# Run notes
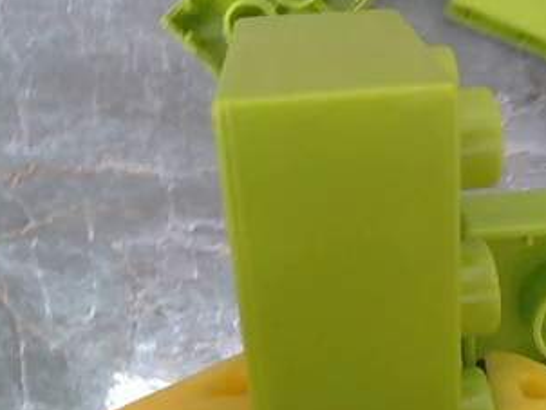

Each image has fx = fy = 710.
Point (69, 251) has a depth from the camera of 0.217 m.
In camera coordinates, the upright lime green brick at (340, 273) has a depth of 0.062 m.
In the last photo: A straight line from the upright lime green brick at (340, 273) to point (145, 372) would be 0.168 m long.
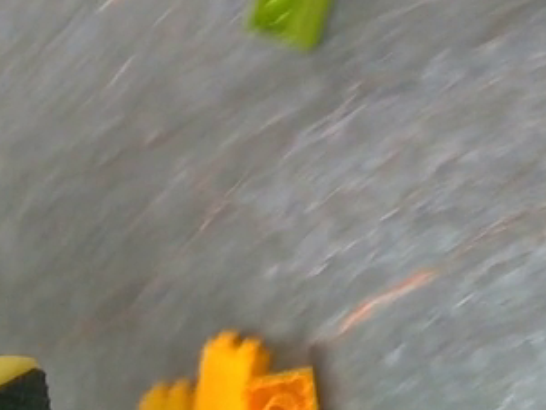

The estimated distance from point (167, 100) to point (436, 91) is 0.176 m.
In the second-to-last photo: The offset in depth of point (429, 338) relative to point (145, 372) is -0.155 m.
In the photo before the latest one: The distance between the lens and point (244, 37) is 0.076 m.
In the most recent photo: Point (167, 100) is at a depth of 0.424 m.
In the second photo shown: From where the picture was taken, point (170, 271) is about 0.414 m away.
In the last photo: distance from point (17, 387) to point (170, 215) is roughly 0.323 m
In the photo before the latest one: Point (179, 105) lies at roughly 0.204 m from the camera.
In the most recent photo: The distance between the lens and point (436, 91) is 0.312 m.
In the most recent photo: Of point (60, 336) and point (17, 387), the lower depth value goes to point (17, 387).
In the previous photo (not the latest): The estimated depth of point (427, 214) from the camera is 0.060 m.
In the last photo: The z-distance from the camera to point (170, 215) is 0.417 m.
